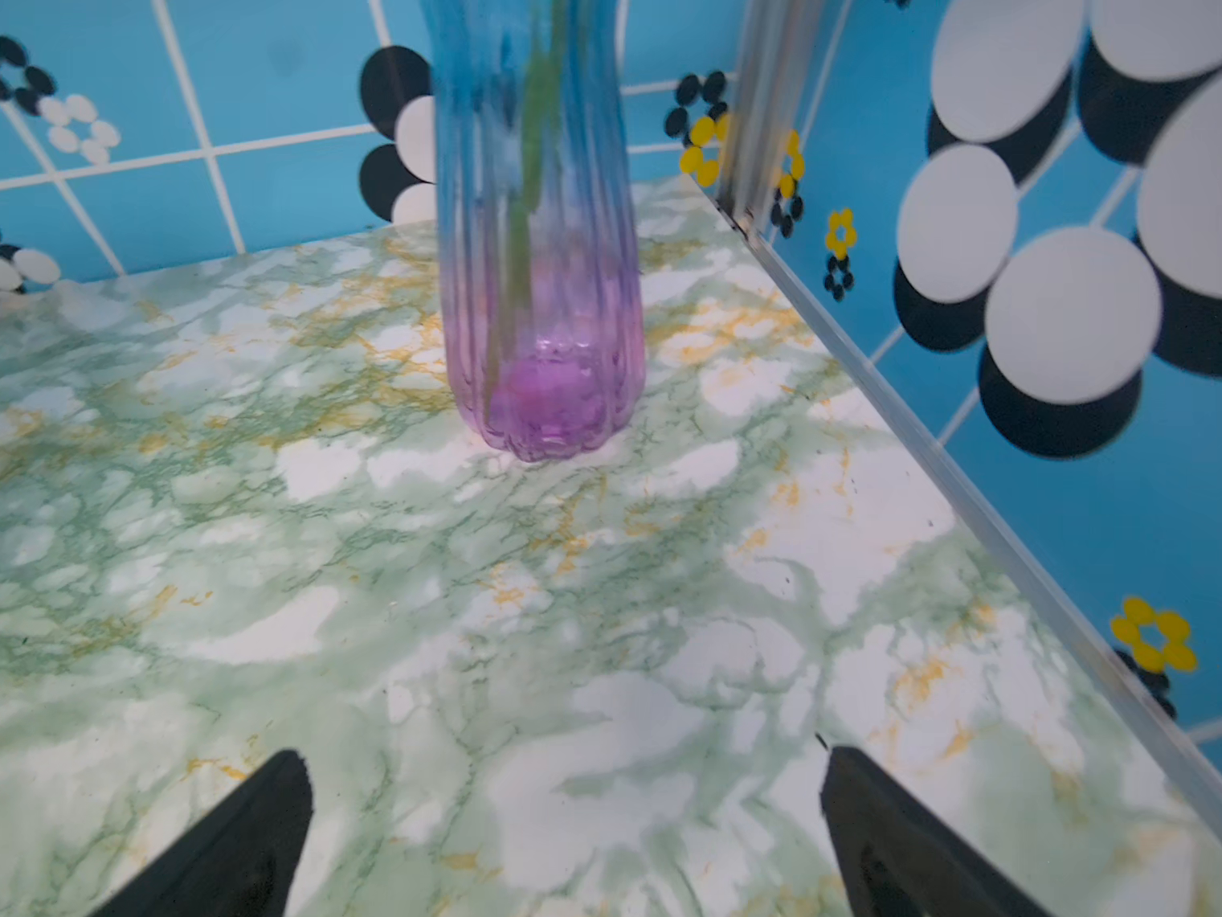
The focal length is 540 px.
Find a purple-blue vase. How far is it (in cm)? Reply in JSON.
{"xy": [541, 274], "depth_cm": 23.1}
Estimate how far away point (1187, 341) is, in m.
0.22
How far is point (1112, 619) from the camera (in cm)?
26.2
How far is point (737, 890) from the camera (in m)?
0.18
